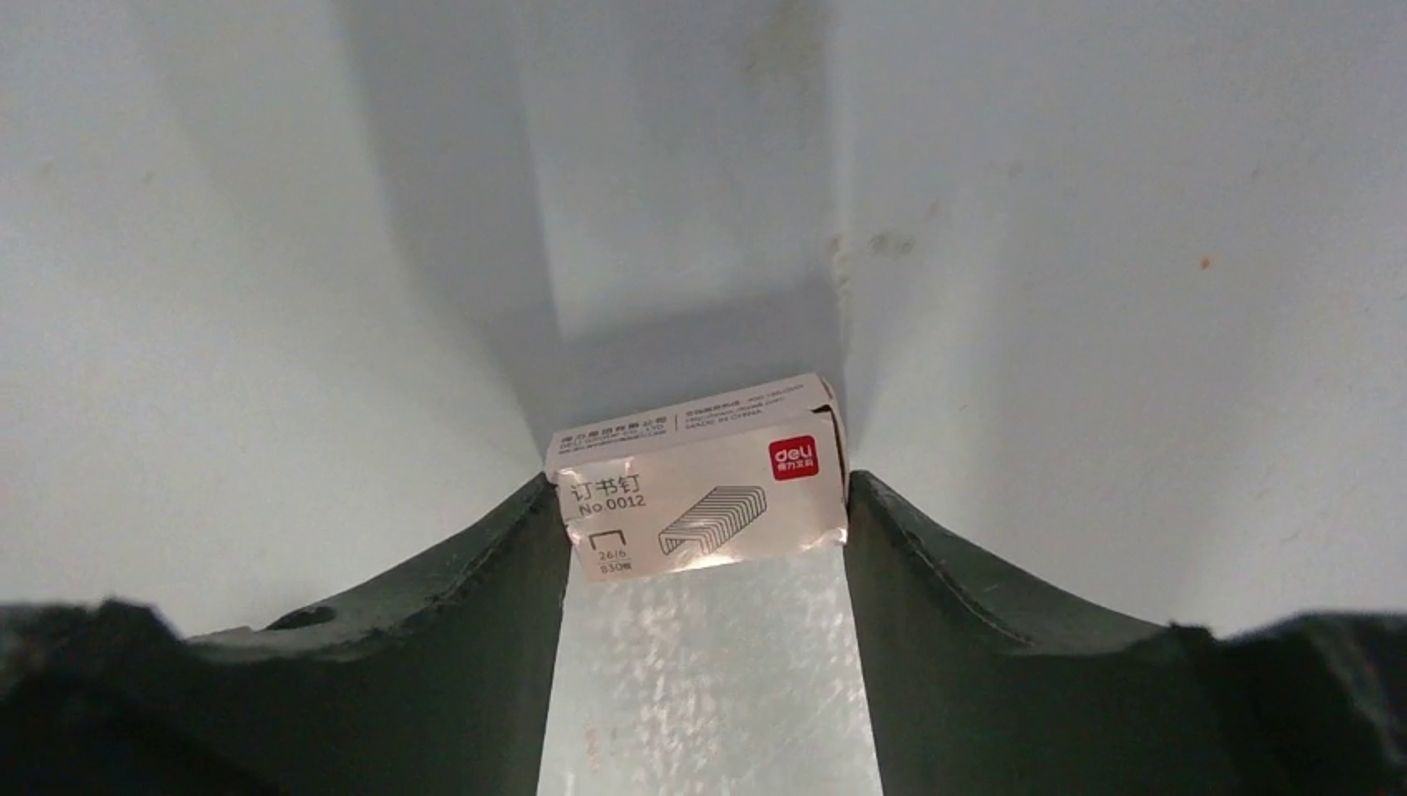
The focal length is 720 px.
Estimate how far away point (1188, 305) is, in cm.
14.6
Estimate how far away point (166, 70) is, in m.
0.113
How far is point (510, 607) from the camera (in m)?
0.098
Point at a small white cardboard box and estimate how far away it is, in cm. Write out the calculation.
Position in the image: (701, 481)
Opposite edges: (684, 404), (718, 564)
Apparent size = √((718 − 684)² + (564 − 404)²) = 164 px
Physical size ≈ 3.3 cm
Depth = focal length × physical size / apparent size = 720 × 3.3 / 164 = 14.5 cm
